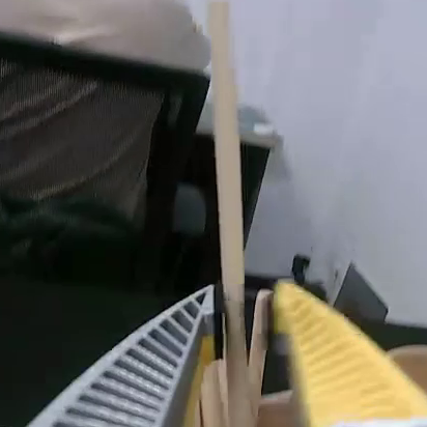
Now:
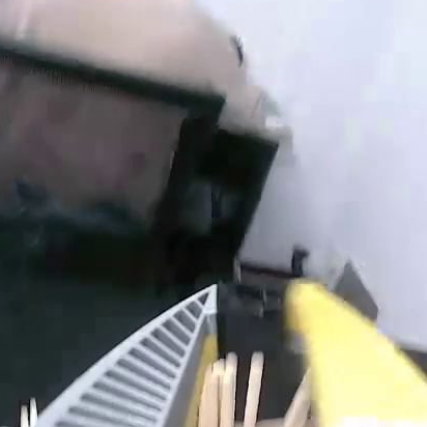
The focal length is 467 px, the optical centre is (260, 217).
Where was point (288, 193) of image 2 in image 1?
[284, 200]
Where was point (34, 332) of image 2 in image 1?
[17, 328]
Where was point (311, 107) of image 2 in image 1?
[300, 112]
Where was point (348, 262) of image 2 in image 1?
[351, 265]
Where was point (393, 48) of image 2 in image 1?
[377, 45]
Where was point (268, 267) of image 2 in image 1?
[270, 279]
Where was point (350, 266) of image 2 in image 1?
[354, 269]
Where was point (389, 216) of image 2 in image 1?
[388, 211]
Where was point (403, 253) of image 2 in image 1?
[406, 247]
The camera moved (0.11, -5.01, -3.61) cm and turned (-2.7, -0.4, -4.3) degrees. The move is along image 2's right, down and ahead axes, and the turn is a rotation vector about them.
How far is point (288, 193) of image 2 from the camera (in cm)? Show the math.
In image 1: (284, 200)
Lens distortion: small
Corrected for the turn = (284, 200) rotated by (2.7, 0.4, 4.3) degrees = (289, 180)
Parallax in y = 180 - 193 = -13 px
Pixels from centre = 180 - 217 = -37 px
Depth = (focal length · move down - pixels from centre · move ahead) / parallax = (467 · (-5.01) - (-37) · (-3.61)) / (-13) = (-2339.67 - 133.57) / (-13) = -2473.24 / (-13) = 190.2 cm
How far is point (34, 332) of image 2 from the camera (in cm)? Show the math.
In image 1: (17, 328)
Lens distortion: small
Corrected for the turn = (17, 328) rotated by (2.7, 0.4, 4.3) degrees = (17, 287)
Parallax in y = 287 - 332 = -45 px
Pixels from centre = 287 - 217 = 70 px
Depth = (focal length · move down - pixels from centre · move ahead) / parallax = (467 · (-5.01) - 70 · (-3.61)) / (-45) = (-2339.67 - (-252.7)) / (-45) = -2086.97 / (-45) = 46.4 cm
